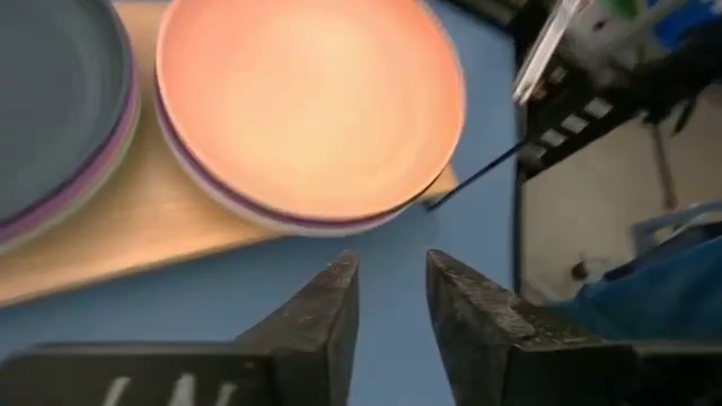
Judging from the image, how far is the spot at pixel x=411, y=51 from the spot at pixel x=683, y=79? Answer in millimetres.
531 mm
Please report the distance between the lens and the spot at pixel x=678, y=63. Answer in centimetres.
55.4 cm
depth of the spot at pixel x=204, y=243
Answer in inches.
8.9 in
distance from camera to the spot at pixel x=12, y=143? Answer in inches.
7.1 in
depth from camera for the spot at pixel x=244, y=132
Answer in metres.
0.237 m
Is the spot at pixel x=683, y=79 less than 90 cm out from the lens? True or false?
true
